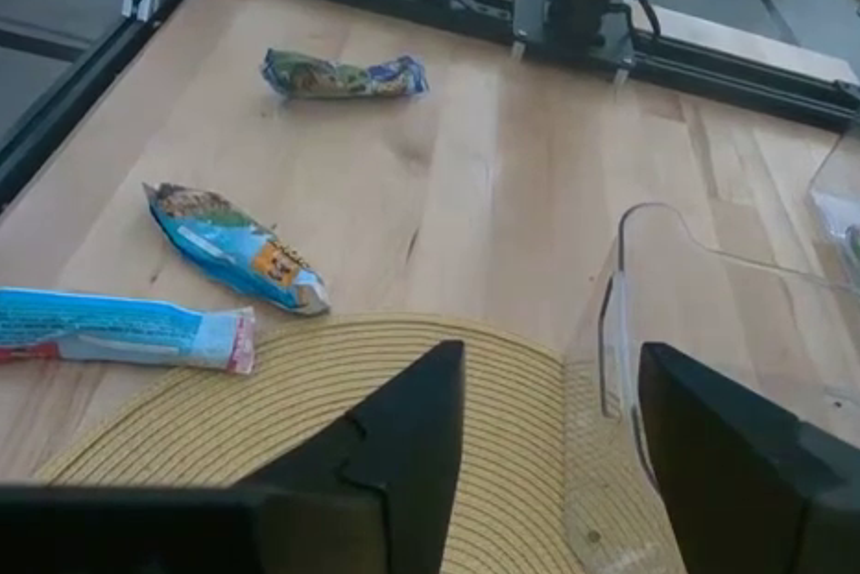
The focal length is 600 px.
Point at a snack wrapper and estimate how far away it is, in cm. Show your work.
Pixel: (226, 242)
Edge pixels: (214, 277), (254, 221)
Apparent size = sqrt((254 - 214)**2 + (277 - 221)**2) = 69 px
Actual size ~ 3.8 cm
Distance from the camera = focal length * actual size / apparent size = 600 * 3.8 / 69 = 33.0 cm
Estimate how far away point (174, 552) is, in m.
0.03
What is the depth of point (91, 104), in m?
0.41
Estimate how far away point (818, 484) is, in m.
0.06
